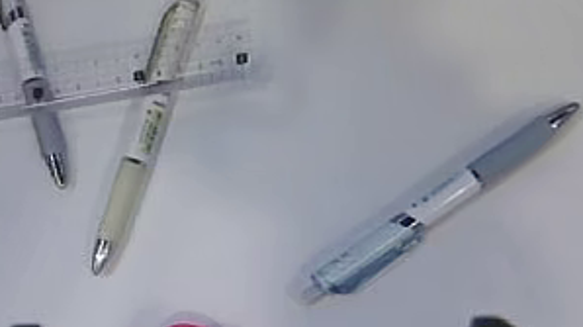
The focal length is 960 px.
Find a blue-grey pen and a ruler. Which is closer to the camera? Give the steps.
Blue-grey pen: at (390, 237), depth ≈ 41.3 cm
Ruler: at (92, 75), depth ≈ 46.3 cm
Depths: 41.3 < 46.3
Closer to the camera: blue-grey pen
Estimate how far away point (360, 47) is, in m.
0.450
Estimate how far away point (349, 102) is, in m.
0.443
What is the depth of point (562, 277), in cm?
40.6
